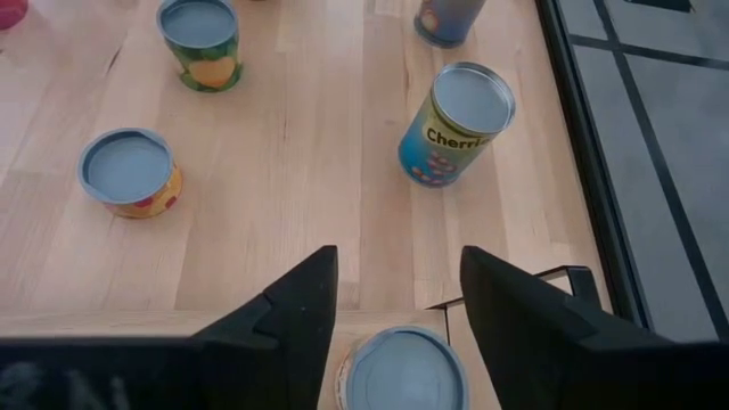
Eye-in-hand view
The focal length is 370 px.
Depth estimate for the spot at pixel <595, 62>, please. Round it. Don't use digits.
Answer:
One hundred eighty centimetres.
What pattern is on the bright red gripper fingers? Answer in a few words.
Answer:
The gripper fingers are black, not red.
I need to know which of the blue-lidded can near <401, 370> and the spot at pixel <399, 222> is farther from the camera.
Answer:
The spot at pixel <399, 222>.
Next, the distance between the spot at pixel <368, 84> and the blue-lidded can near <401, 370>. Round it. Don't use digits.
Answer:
Twenty-nine centimetres.
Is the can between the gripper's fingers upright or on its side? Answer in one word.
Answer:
Upright
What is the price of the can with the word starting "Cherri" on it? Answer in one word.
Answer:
Unknown
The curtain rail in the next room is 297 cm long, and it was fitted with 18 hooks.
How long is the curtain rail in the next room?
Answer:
The curtain rail is 297 cm long.
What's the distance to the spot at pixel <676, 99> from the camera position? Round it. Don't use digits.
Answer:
One hundred eighty-one centimetres.
